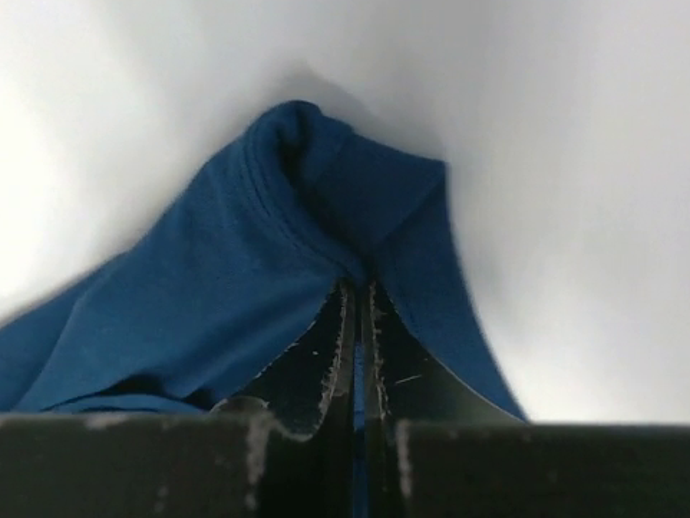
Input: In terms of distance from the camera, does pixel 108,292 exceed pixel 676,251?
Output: Yes
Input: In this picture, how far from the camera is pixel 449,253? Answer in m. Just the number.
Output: 0.167
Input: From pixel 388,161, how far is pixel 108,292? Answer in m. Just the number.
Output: 0.109
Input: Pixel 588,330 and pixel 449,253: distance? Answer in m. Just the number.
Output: 0.045
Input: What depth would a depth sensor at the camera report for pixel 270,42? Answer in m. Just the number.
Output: 0.144
